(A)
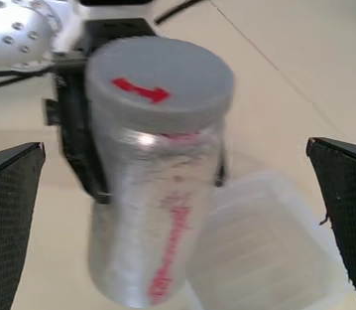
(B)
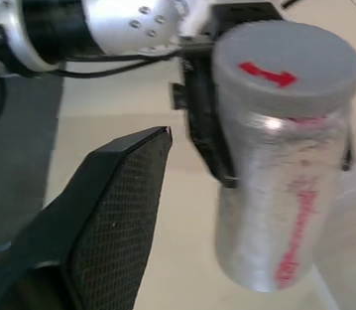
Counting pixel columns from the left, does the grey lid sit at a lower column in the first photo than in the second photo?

Yes.

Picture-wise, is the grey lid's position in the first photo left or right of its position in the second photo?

Left.

